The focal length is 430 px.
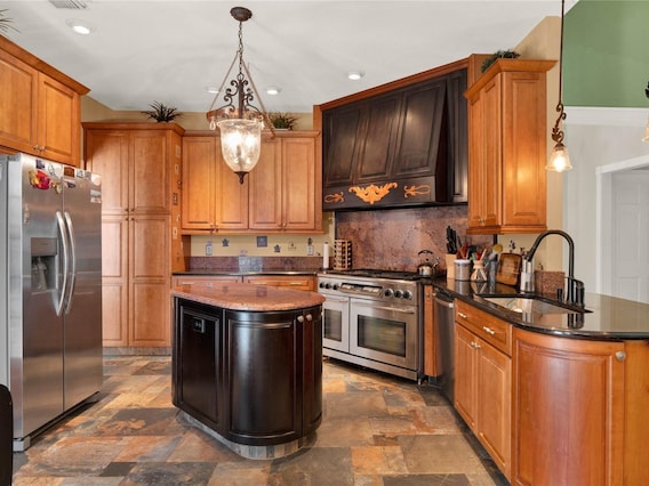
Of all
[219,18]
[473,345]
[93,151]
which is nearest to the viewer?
[473,345]

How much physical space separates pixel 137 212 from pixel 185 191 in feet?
2.00

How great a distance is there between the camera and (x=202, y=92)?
4722 millimetres

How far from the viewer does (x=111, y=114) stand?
5279 millimetres

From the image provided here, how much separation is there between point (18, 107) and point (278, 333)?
2399 mm

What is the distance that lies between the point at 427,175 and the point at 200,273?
9.12 feet

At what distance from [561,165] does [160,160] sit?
4.05m

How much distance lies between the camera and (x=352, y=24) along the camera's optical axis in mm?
3233

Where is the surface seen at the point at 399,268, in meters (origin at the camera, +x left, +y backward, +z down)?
(-0.84, -4.75, 0.29)

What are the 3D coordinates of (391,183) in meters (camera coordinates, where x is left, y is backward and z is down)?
(-0.68, -4.32, -0.61)

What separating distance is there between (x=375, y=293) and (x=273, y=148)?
2.21m

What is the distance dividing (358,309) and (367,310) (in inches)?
4.6

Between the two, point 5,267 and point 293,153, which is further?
point 293,153

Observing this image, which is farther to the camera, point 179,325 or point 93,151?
point 93,151

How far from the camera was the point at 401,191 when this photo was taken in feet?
13.9

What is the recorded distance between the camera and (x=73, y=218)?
3222 mm

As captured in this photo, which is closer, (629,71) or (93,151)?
(629,71)

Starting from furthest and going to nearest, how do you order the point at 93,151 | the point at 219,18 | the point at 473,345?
the point at 93,151 → the point at 219,18 → the point at 473,345

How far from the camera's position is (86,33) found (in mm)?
3406

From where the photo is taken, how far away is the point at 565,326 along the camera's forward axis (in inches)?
71.3

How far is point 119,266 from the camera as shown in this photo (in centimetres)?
483

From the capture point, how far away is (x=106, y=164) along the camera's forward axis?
4867 millimetres

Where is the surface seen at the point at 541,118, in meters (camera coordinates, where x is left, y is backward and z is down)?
(-1.54, -2.98, -0.89)
